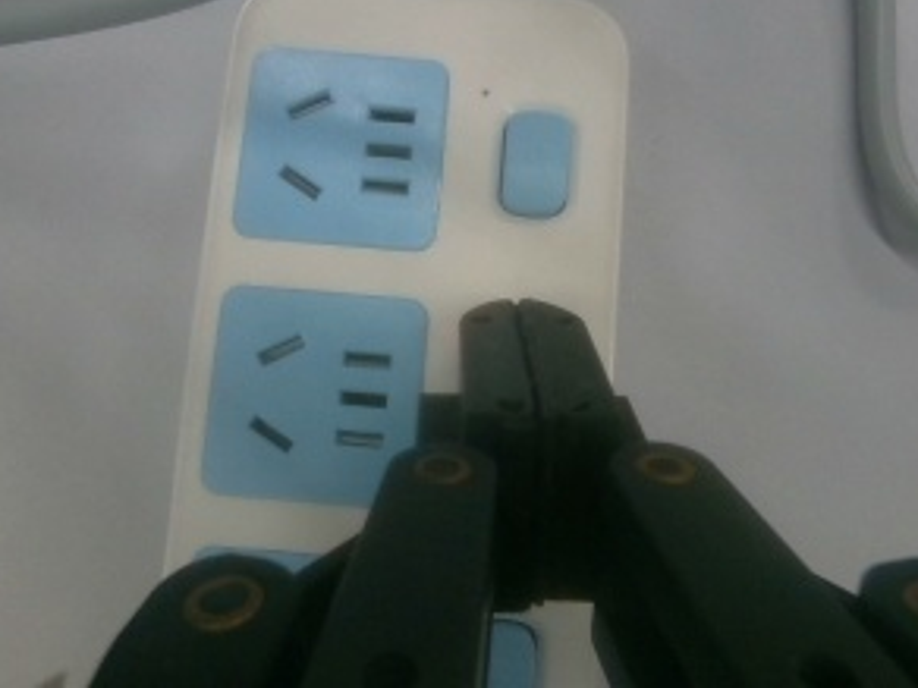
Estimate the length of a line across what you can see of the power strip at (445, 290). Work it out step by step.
True size ≈ 6.9 cm
Edge pixels: (201, 264), (614, 309)
Size in pixels = √((614 - 201)² + (309 - 264)²) = 415 px
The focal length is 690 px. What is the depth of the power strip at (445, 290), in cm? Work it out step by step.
Depth = focal length · true size / size in pixels = 690 · 6.9 / 415 = 11.5 cm
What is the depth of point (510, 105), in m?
0.118
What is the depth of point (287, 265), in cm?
11.3
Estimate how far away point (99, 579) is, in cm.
13.5
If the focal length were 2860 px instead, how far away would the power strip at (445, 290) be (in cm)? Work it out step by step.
Depth = focal length · true size / size in pixels = 2860 · 6.9 / 415 = 47.6 cm
